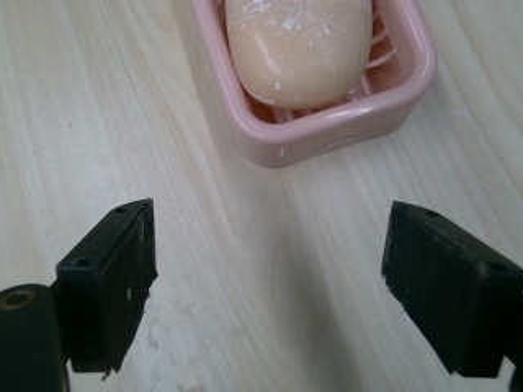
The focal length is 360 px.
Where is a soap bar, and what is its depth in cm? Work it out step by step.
Location: (299, 40)
Endpoints: (231, 54), (368, 54)
Span in pixels = 368 - 231 = 137 px
Actual span ≈ 5.2 cm
Depth = focal length · actual span / span in pixels = 360 · 5.2 / 137 = 13.7 cm
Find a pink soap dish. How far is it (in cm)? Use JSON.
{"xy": [281, 136], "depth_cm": 13.5}
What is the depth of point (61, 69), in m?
0.19
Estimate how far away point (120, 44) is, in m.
0.19
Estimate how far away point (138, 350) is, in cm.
16.1
